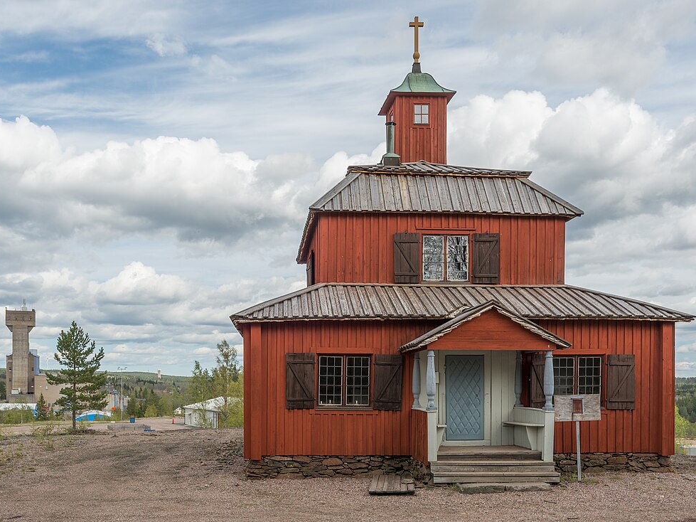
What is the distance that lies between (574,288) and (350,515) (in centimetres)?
919

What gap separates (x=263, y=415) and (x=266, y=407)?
20cm

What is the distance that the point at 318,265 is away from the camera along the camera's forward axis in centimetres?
1842

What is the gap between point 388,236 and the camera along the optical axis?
18.3 m

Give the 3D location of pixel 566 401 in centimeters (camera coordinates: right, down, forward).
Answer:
(446, 286, 1508)

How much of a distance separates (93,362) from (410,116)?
1933 cm

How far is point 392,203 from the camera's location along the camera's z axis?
18.5 metres

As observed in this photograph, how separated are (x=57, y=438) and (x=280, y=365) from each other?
1442 cm

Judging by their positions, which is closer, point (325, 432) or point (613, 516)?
point (613, 516)

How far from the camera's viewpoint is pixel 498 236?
18524 millimetres

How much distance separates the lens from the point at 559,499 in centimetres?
1330

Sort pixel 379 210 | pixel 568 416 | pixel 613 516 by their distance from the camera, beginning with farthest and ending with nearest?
pixel 379 210, pixel 568 416, pixel 613 516

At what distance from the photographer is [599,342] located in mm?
16978

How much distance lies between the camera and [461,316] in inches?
602

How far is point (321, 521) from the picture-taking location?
11593 mm

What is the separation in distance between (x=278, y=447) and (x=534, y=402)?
571 cm

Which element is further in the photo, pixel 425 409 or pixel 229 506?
pixel 425 409

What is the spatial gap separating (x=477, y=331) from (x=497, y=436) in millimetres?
3111

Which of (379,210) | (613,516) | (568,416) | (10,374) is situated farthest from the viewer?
(10,374)

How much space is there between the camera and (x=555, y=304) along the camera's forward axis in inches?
679

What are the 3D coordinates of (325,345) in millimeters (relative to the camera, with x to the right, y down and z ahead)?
(-501, 1878, 16462)

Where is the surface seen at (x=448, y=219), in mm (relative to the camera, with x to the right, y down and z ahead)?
(2515, -1036, 18496)

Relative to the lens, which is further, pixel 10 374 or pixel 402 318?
pixel 10 374
